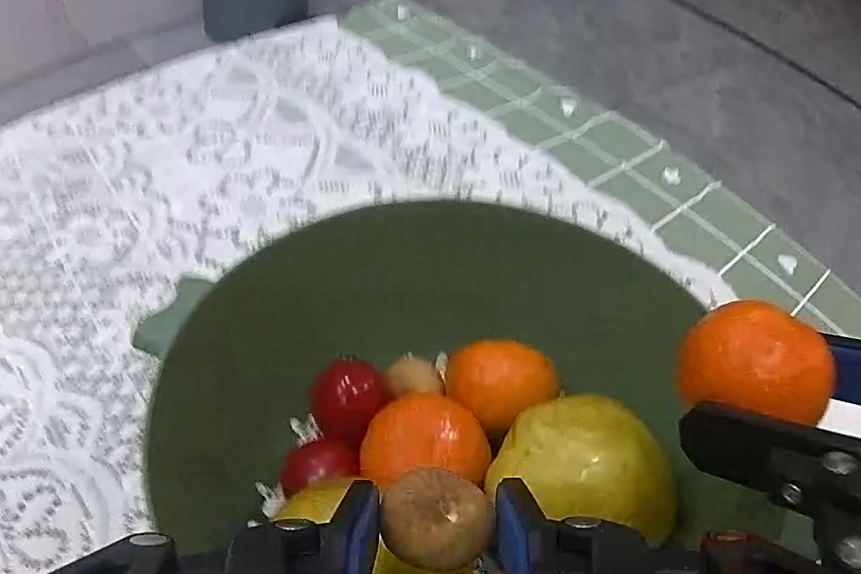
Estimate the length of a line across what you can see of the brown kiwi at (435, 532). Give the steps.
True size ≈ 2.4 cm
Edge pixels: (434, 571), (437, 467)
Size in the image = sqrt((437 - 434)^2 + (571 - 467)^2) = 104 px
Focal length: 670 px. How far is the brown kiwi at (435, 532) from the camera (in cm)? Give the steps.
Depth = focal length * true size / size in the image = 670 * 2.4 / 104 = 15.5 cm
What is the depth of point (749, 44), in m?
1.781
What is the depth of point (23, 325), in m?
0.292
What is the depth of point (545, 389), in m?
0.252
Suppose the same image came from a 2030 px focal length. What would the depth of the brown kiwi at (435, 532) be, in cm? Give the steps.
Depth = focal length * true size / size in the image = 2030 * 2.4 / 104 = 46.8 cm
